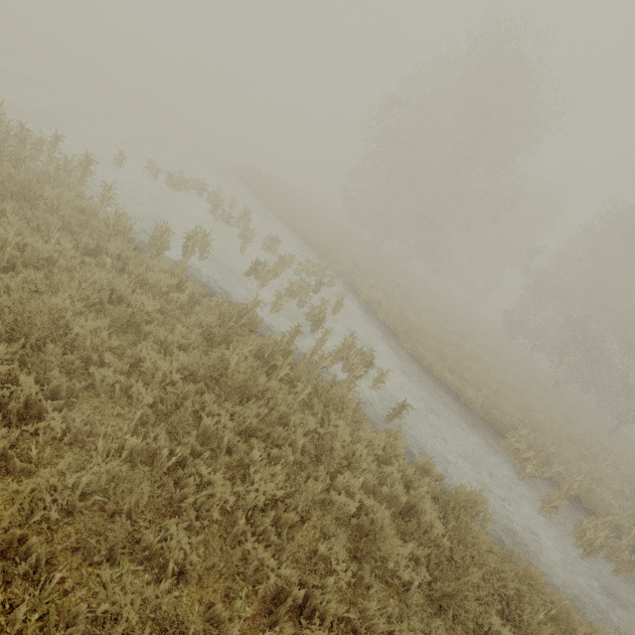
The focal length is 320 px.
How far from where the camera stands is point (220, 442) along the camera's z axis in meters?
4.33

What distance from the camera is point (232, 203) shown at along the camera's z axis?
15511 millimetres

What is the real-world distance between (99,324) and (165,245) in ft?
12.1

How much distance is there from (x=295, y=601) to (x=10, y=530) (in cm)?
259

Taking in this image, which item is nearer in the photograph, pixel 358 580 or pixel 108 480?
pixel 108 480

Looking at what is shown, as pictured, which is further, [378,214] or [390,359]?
[378,214]

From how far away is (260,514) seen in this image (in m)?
3.74

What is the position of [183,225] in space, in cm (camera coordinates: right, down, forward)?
(-457, -313, 1099)

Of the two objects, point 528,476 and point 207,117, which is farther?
point 207,117

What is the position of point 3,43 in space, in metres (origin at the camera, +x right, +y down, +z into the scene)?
(-18.46, -16.09, 18.96)

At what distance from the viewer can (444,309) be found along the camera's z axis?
82.0ft

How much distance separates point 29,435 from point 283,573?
9.66 ft

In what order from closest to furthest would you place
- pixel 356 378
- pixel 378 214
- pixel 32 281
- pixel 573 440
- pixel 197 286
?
pixel 32 281 < pixel 197 286 < pixel 356 378 < pixel 573 440 < pixel 378 214

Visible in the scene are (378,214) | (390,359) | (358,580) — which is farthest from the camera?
(378,214)

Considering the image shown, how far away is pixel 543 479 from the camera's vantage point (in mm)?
10001

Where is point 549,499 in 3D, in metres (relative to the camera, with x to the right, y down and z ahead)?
(5.87, 4.60, 8.13)

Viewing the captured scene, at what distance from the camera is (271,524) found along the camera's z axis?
13.1 feet

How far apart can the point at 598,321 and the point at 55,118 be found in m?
33.2

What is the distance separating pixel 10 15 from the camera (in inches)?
1218

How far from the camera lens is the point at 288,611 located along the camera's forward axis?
10.9 ft

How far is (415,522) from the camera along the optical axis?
4.87 metres

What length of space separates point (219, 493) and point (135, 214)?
8803 mm
